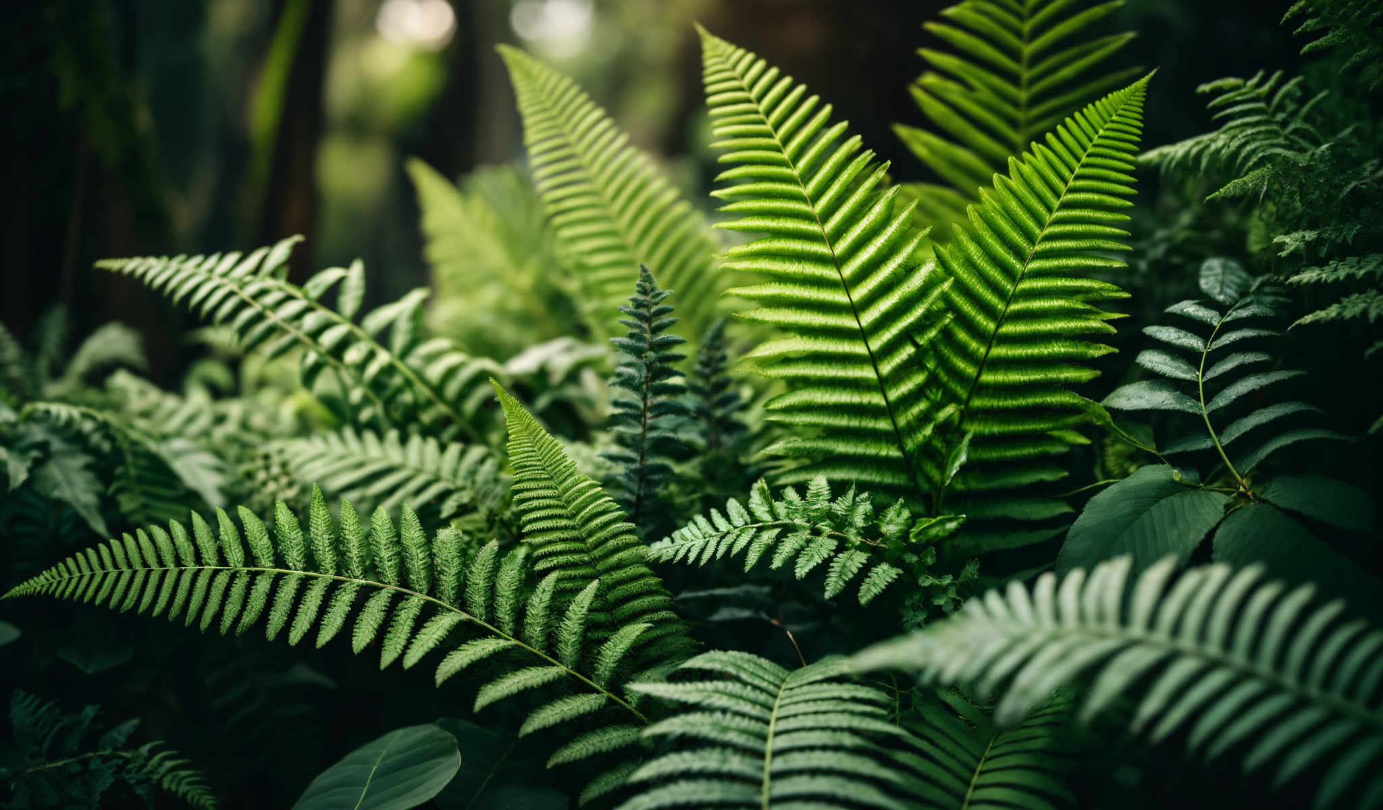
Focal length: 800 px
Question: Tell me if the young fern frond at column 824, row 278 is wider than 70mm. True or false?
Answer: true

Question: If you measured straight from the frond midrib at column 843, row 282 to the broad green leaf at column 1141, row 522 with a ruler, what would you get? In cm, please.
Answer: 24cm

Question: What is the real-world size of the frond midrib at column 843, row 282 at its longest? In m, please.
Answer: 0.34m

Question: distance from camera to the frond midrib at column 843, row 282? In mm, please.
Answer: 561mm

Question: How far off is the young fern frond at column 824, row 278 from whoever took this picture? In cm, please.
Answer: 57cm

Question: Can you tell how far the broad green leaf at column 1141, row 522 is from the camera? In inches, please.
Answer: 19in

